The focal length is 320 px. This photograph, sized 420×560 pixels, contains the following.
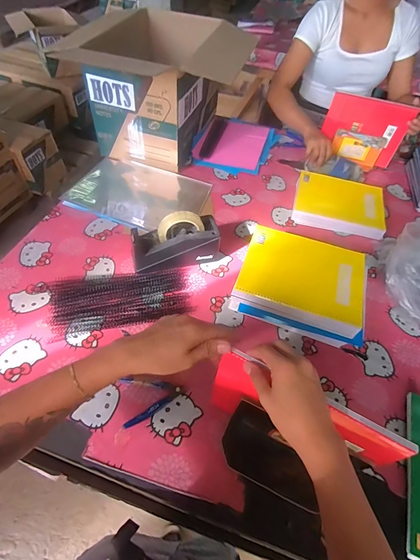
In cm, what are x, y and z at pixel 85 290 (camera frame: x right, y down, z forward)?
(-27.7, 2.3, 70.0)

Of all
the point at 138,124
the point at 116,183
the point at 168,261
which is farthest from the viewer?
the point at 116,183

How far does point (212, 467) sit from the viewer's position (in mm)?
517

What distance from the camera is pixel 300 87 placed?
48.60 inches

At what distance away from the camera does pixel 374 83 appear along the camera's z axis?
1.155m

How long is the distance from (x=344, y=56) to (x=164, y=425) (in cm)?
130.0

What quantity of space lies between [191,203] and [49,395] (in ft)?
2.740

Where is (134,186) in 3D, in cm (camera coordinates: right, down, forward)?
(-24.7, -30.5, 103.2)

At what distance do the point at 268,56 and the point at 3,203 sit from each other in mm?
1839

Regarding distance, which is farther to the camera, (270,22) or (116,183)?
(270,22)

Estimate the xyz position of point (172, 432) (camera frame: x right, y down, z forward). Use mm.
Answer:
(-65, 264, 545)

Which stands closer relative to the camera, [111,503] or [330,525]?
[330,525]

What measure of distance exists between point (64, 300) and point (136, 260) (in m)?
0.176

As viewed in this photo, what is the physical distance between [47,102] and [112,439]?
2.636m

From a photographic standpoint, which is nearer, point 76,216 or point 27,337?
point 27,337

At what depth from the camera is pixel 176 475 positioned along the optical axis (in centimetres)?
50.9

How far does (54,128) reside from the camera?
2372mm

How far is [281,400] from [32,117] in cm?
271.6

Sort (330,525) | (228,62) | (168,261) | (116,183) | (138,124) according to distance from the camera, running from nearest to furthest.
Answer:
1. (330,525)
2. (168,261)
3. (228,62)
4. (138,124)
5. (116,183)

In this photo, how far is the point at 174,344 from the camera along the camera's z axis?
38.6cm

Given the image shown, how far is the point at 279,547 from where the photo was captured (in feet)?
1.573

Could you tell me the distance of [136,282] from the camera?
0.725 metres

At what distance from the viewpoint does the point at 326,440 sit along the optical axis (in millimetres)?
322
